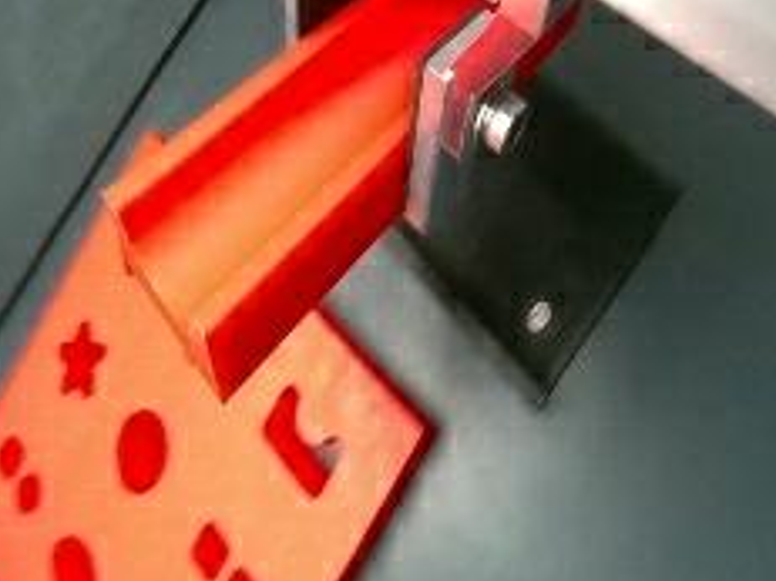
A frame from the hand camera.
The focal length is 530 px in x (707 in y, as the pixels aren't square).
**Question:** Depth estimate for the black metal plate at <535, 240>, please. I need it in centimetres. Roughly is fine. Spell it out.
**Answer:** Twenty-nine centimetres

